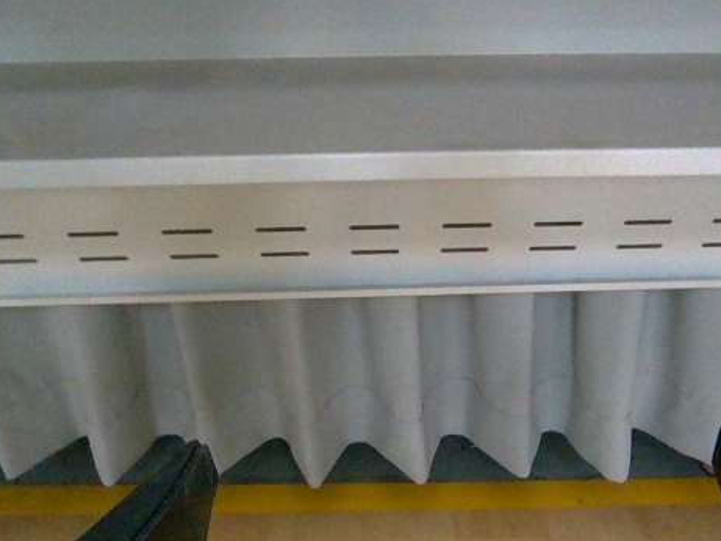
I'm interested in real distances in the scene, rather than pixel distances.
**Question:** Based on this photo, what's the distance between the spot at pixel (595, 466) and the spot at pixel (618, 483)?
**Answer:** About 0.034 meters.

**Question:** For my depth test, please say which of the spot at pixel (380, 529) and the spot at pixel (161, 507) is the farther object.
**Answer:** The spot at pixel (380, 529).

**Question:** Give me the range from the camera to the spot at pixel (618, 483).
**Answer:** About 0.760 meters.

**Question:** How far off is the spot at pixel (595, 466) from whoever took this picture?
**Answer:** About 0.777 meters.

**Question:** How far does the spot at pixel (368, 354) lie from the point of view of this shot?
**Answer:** About 0.784 meters.

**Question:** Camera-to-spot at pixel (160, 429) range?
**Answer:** About 0.737 meters.

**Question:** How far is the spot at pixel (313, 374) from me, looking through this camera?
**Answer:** About 0.775 meters.

